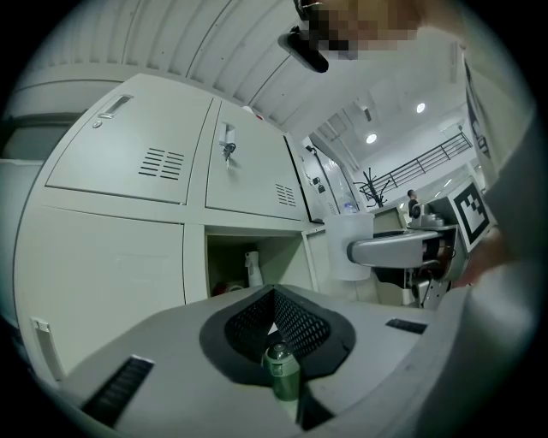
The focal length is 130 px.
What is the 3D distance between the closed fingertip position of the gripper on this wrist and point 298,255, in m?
0.273

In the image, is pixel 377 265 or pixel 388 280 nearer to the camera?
pixel 377 265

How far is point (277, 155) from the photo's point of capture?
1.355 ft

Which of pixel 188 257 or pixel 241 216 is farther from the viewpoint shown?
pixel 241 216

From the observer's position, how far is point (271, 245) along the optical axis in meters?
0.468

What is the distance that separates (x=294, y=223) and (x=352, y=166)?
6.635 meters

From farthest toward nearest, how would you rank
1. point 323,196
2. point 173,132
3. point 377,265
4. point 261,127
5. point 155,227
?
point 323,196 → point 261,127 → point 173,132 → point 155,227 → point 377,265

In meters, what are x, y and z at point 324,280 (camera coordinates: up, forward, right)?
(-0.155, 0.298, 0.126)

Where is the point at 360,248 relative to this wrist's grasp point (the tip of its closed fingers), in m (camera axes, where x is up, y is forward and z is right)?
(0.024, 0.003, 0.077)

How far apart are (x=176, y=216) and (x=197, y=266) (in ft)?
0.256

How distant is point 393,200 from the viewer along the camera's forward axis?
4.005 m

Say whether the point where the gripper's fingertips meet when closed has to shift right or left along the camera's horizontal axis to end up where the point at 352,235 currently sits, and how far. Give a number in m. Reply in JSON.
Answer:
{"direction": "right", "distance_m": 0.080}

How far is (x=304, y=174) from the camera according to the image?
437 mm

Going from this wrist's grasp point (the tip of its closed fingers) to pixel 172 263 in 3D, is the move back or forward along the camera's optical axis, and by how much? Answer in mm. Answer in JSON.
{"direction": "forward", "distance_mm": 29}

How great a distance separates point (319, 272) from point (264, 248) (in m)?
0.248

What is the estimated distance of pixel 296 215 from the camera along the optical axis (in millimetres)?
354

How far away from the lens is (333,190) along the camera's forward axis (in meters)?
0.652

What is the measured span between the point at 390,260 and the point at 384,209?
232 mm

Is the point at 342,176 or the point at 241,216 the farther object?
the point at 342,176

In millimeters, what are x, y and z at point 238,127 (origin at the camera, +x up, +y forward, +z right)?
(273, 331, -106)

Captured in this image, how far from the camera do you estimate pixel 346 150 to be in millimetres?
4356

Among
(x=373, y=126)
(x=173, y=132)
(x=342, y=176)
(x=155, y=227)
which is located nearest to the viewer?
(x=155, y=227)

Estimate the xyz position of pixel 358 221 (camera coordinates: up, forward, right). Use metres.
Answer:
(-0.003, 0.131, 0.095)

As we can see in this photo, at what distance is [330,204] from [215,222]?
1.644 ft

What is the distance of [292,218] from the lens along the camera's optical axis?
33.6cm

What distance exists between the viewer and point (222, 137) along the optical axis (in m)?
0.275

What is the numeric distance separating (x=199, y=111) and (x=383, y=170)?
6.352 m
